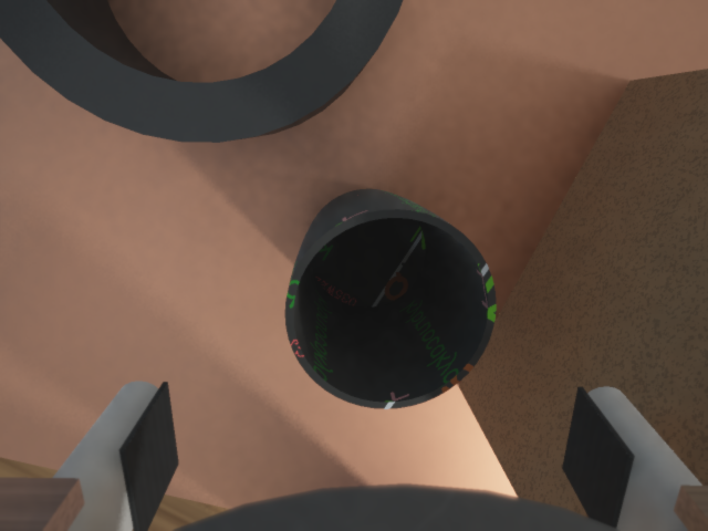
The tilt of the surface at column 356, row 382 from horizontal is 89 deg.
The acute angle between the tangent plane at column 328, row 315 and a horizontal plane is 87 deg.
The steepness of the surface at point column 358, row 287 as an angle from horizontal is 0 deg.
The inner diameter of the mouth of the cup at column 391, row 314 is 5 cm.
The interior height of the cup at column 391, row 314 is 6 cm.
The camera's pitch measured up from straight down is 16 deg.
